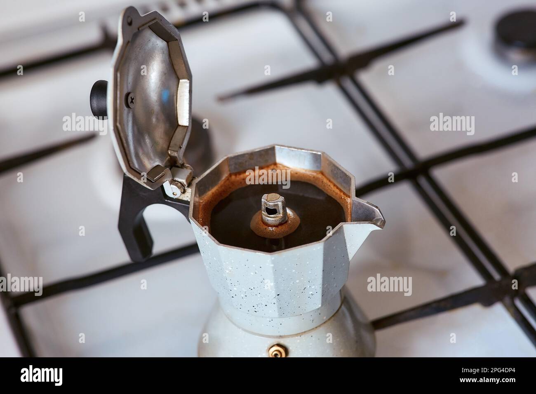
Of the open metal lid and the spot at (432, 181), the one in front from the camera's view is the open metal lid.
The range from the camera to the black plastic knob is 52cm.
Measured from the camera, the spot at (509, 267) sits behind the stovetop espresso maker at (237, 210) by 12cm.
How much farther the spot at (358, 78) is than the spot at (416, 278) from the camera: 13cm.
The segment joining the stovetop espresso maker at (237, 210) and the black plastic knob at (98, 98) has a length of 9cm.
